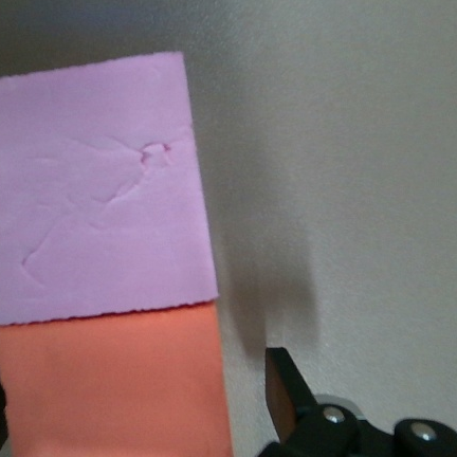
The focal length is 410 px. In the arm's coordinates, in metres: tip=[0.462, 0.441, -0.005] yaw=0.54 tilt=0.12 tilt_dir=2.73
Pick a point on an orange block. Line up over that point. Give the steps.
Orange block: pixel (122, 385)
Spot straight below the gripper: (145, 353)
Error right in the image ≈ 0.002 m
Error up in the image ≈ 0.016 m (measured parallel to the ground, though from here the point appears below the landing spot)
Image right, in the arm's axes = (cos(yaw), sin(yaw)) = (cos(0.54), sin(0.54)) = (0.858, 0.514)
Image up, in the arm's axes = (-sin(yaw), cos(yaw)) = (-0.514, 0.858)
Move = error right · image right + error up · image up = 0.002 · (0.858, 0.514) + 0.016 · (-0.514, 0.858) = (-0.007, 0.015) m
New position = tip + move = (0.462, 0.441) + (-0.007, 0.015) = (0.455, 0.456) m
Distance to move = √((-0.007)² + 0.015²) = 0.017 m
Lined up before the move (within 0.02 m)? 0.017 < 0.02, so yes
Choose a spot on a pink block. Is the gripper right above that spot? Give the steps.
Pink block: pixel (79, 154)
Spot straight below the gripper: (145, 353)
Error right in the image ≈ -0.007 m
Error up in the image ≈ 0.073 m
Image right, in the arm's axes = (cos(yaw), sin(yaw)) = (cos(0.54), sin(0.54)) = (0.858, 0.514)
Image up, in the arm's axes = (-sin(yaw), cos(yaw)) = (-0.514, 0.858)
Move = error right · image right + error up · image up = -0.007 · (0.858, 0.514) + 0.073 · (-0.514, 0.858) = (-0.044, 0.059) m
New position = tip + move = (0.462, 0.441) + (-0.044, 0.059) = (0.418, 0.500) m
Distance to move = √((-0.044)² + 0.059²) = 0.074 m
Lined up (within 0.02 m)? 0.074 ≥ 0.02, so no
